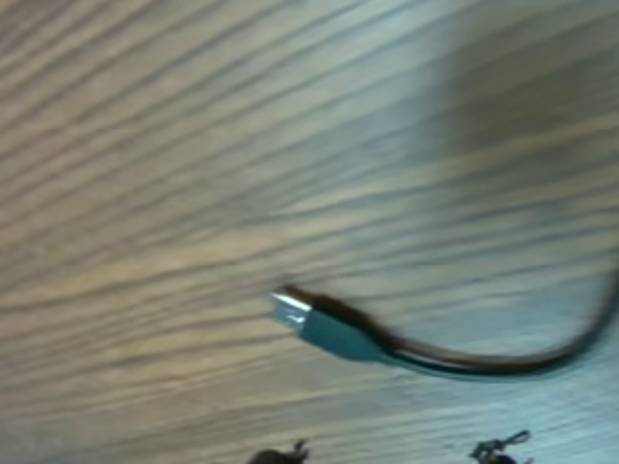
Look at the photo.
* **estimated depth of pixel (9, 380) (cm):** 30.2
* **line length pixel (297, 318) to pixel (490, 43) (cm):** 11.8
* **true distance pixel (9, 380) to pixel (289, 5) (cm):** 19.6
